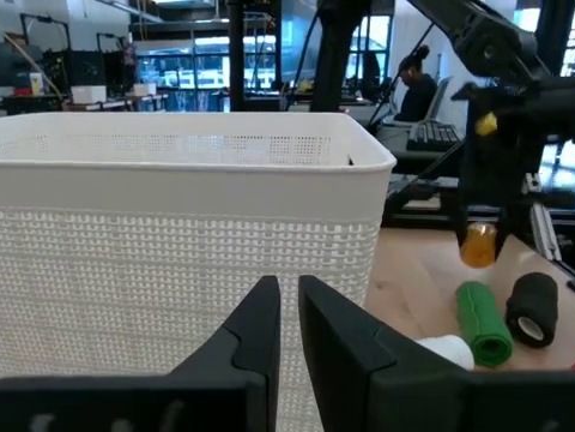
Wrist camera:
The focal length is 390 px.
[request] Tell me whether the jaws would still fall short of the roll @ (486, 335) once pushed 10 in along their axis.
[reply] No.
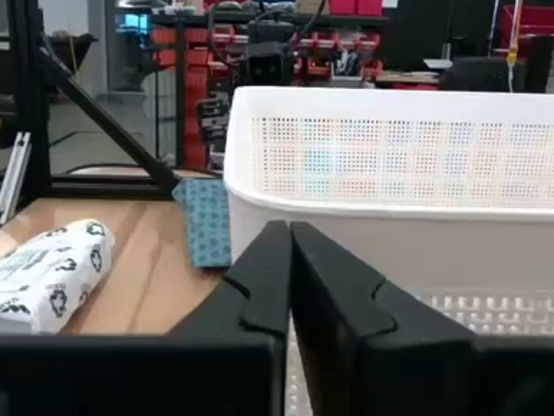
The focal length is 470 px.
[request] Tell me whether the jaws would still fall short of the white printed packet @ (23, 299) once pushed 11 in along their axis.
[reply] No.
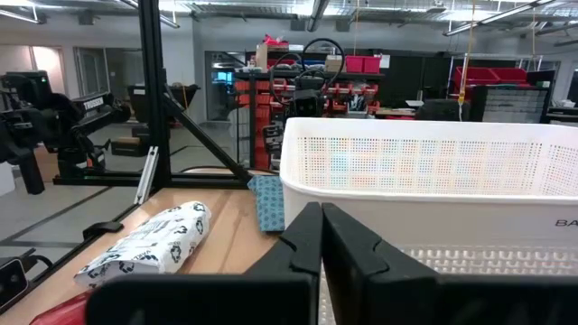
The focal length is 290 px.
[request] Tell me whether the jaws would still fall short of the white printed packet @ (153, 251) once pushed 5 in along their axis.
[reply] Yes.
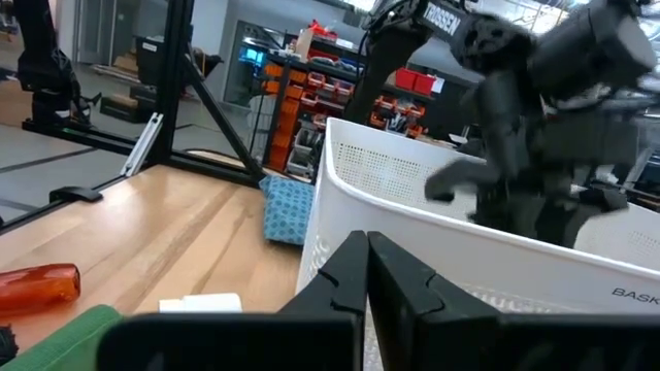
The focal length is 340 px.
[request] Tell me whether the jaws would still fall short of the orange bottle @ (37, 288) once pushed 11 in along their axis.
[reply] No.
